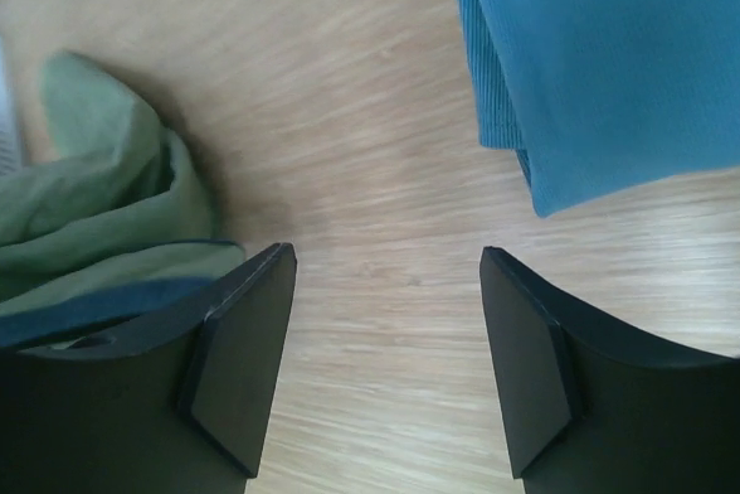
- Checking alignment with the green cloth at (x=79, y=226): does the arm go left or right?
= left
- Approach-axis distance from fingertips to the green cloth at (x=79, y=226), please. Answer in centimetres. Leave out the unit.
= 8.6
